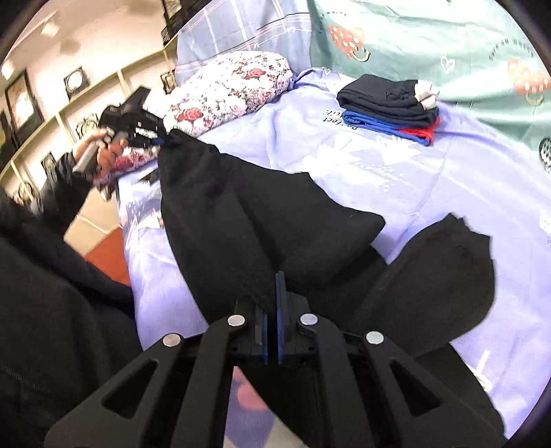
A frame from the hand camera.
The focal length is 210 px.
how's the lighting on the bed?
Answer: bright and fairly even
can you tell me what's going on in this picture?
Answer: a black garment is spread out on a bed with a pale sheet, with a black gripper in front, another robotic gripper off to the left, and a folded pile of clothes further back.
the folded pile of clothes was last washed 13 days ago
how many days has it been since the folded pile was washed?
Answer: it's been 13 days since it was washed.
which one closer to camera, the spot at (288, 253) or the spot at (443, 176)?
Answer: The spot at (288, 253)
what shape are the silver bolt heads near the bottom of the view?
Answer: small and round
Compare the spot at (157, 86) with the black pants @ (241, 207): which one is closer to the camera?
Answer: The black pants @ (241, 207)
